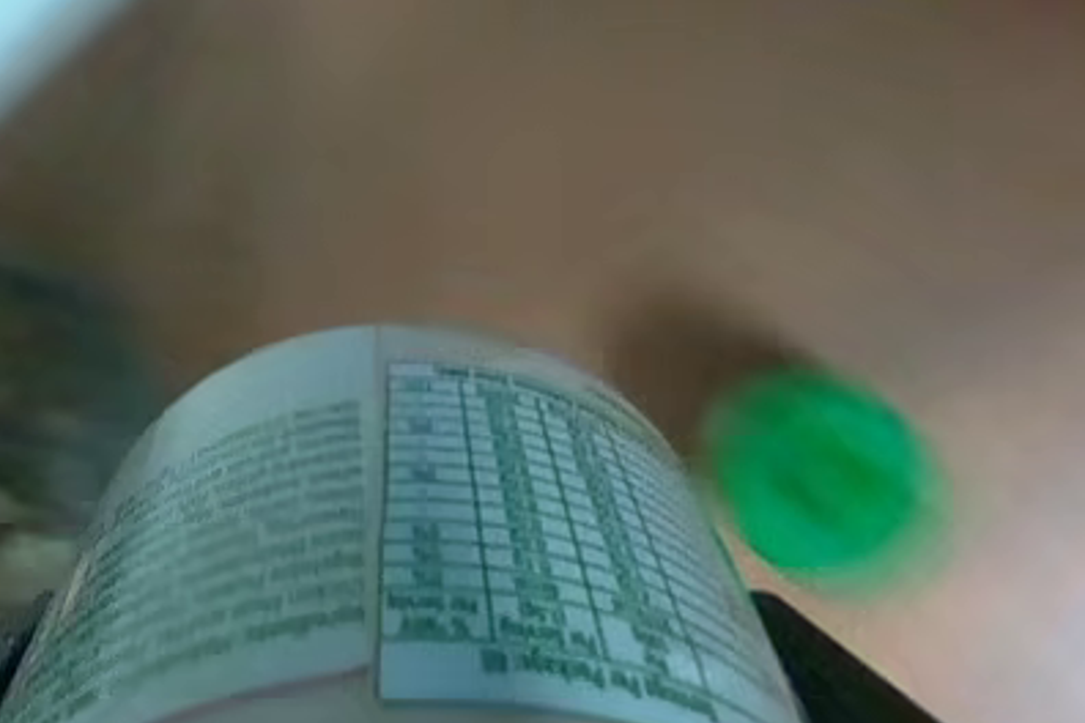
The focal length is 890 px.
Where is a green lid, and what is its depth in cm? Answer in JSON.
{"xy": [826, 477], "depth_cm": 29.2}
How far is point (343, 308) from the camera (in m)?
0.465
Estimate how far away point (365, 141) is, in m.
0.471
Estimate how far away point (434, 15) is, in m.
0.464
